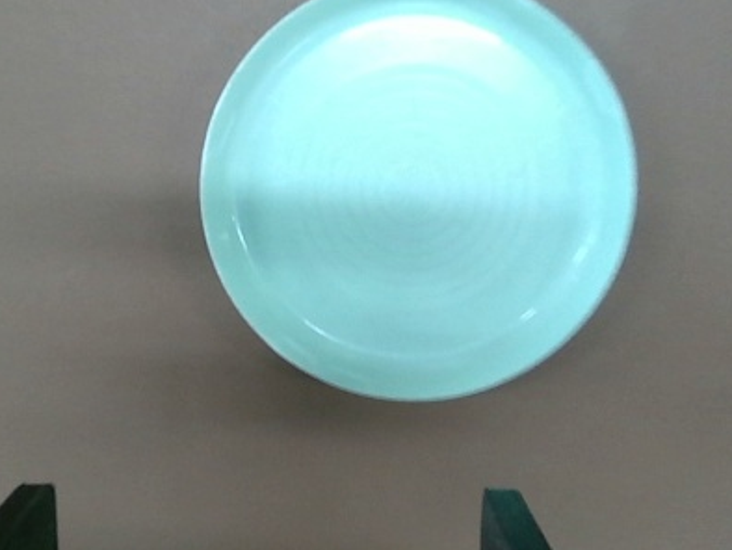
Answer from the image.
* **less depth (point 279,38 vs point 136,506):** point 279,38
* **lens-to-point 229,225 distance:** 32cm
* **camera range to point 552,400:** 35cm
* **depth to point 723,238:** 33cm
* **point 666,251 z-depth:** 33cm
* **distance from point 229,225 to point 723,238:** 22cm
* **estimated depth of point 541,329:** 33cm
